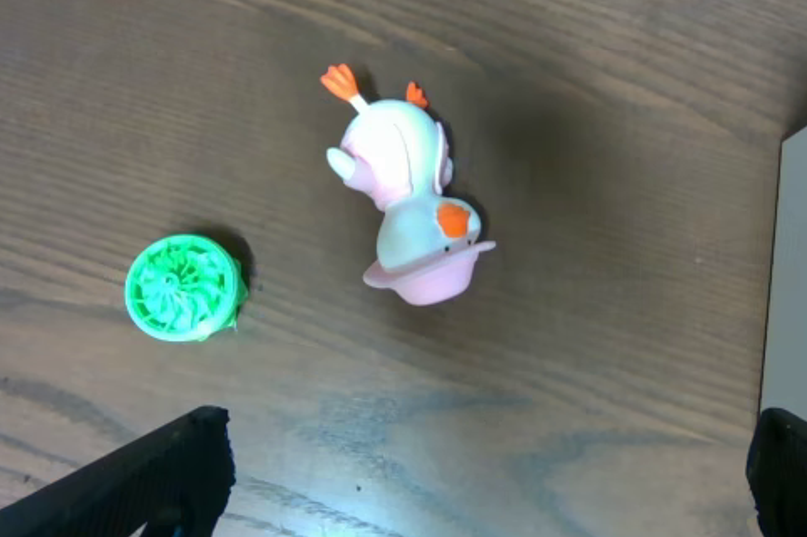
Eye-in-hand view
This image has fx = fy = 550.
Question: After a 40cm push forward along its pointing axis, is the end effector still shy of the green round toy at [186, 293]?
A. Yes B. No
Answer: B

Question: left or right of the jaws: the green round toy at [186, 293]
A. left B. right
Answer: A

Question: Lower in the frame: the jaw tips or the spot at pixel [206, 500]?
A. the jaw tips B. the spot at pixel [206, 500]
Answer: B

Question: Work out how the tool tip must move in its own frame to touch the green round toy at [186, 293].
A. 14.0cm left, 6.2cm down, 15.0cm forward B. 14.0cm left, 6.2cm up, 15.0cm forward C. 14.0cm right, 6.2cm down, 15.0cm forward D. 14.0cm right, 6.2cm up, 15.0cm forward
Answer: A

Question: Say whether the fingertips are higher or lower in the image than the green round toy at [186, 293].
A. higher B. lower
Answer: B

